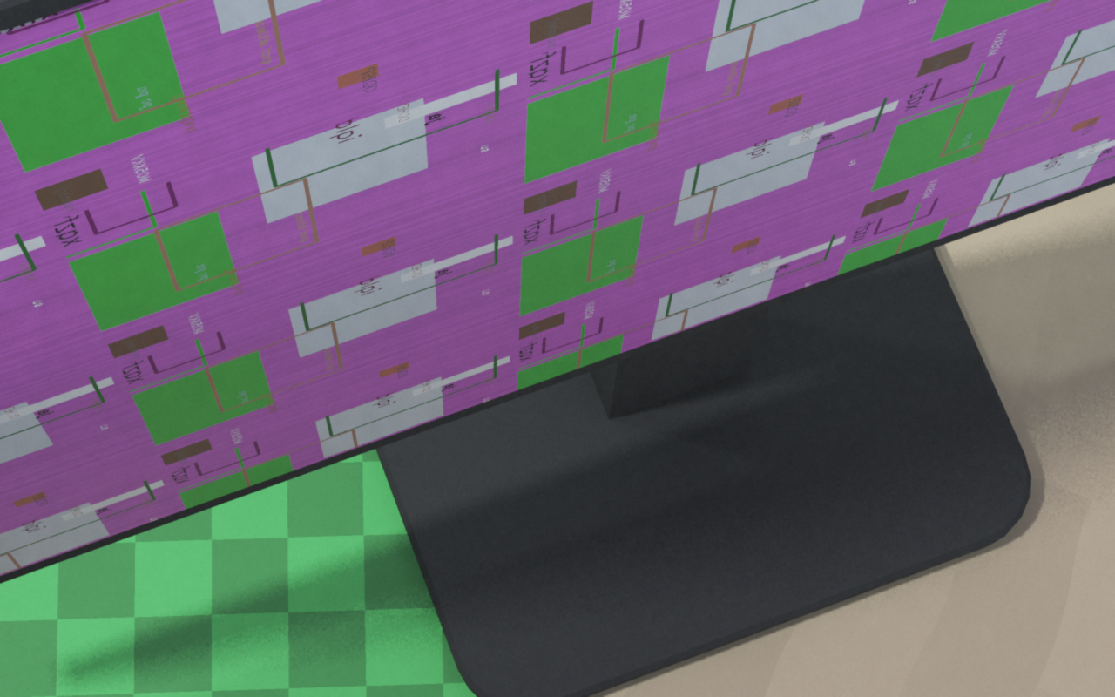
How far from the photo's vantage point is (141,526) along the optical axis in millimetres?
824

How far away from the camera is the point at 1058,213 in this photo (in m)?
1.001

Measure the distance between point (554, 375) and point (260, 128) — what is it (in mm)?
287

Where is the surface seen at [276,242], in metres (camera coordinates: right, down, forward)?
(-0.067, -0.025, 0.630)

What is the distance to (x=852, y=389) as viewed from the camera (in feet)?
3.168

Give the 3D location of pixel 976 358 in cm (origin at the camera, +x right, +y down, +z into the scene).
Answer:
(15.4, 0.4, 97.0)

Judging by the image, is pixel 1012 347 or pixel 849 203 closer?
pixel 849 203

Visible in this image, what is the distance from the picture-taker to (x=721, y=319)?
84.9 cm

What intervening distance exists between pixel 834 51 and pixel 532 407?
33.4 cm

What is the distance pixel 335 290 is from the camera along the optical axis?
679 mm

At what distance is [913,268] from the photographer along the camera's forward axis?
0.980m

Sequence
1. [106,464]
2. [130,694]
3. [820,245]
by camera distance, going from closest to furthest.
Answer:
[106,464]
[820,245]
[130,694]

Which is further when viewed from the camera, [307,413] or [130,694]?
[130,694]

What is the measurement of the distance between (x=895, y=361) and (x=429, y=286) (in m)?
0.309

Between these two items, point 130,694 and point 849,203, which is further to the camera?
point 130,694

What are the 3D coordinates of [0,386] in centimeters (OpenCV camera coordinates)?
(-13.7, 0.9, 65.3)

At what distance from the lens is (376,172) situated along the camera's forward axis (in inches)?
24.07

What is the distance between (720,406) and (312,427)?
21.9 cm

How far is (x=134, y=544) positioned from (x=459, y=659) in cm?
12.5

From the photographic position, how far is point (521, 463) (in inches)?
37.59

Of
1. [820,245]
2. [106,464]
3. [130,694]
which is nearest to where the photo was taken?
[106,464]

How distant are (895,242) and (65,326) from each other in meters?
0.308

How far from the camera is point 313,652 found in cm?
94.3
